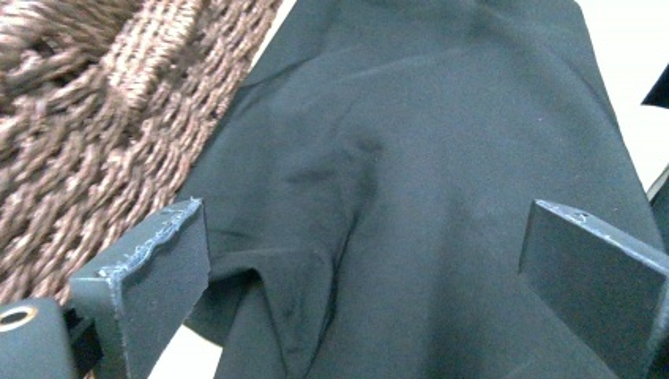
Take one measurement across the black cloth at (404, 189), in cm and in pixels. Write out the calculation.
Physical span ≈ 21.3 cm
Endpoints: (183, 189), (641, 189)
Apparent span = 641 - 183 = 458 px
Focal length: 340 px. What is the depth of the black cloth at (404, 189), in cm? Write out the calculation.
Distance = focal length × physical span / apparent span = 340 × 21.3 / 458 = 15.8 cm
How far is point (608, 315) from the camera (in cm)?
6.8
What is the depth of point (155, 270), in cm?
6.8
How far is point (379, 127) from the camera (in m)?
0.169
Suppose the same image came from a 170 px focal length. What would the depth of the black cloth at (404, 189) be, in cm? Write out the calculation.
Distance = focal length × physical span / apparent span = 170 × 21.3 / 458 = 7.9 cm
